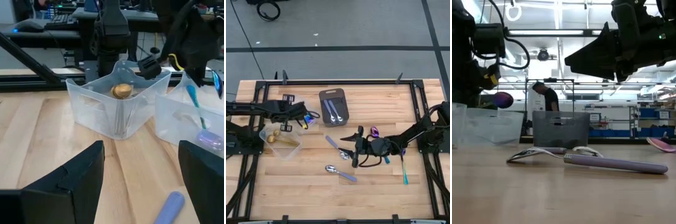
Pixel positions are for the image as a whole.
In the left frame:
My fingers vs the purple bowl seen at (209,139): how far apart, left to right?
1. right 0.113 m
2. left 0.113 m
1
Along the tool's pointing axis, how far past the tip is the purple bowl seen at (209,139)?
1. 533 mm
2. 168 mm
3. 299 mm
2
